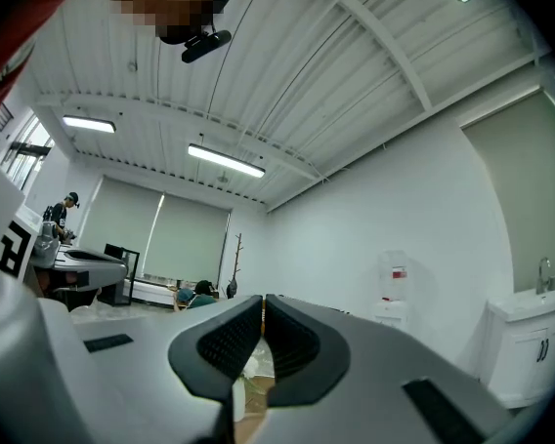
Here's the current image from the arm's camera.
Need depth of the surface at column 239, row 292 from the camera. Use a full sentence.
Relative to the camera, the surface at column 239, row 292 sits at a depth of 3284 mm.
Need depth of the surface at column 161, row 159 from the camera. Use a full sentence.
Relative to the camera, the surface at column 161, row 159 sits at a depth of 2473 mm.
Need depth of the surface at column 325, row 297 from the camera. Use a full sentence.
Relative to the camera, the surface at column 325, row 297 sits at a depth of 1953 mm.
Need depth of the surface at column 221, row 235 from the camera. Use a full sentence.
Relative to the camera, the surface at column 221, row 235 sits at a depth of 3606 mm.
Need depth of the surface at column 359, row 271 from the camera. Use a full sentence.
Relative to the camera, the surface at column 359, row 271 sits at a depth of 1666 mm.
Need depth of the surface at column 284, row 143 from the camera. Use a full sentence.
Relative to the camera, the surface at column 284, row 143 sits at a depth of 2128 mm.
